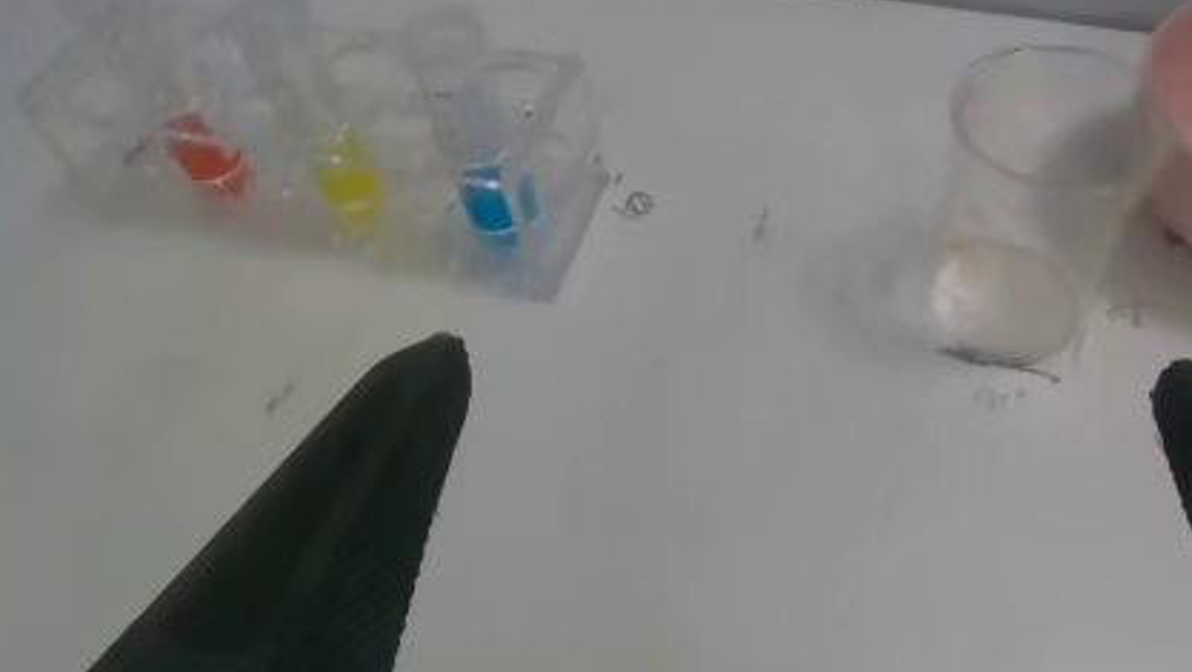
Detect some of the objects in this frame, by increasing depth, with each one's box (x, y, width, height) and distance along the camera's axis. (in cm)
clear glass beaker: [932, 46, 206, 320]; 32.4 cm
clear plastic test tube: [400, 6, 137, 246]; 34.8 cm
clear test tube rack: [17, 6, 589, 294]; 50.0 cm

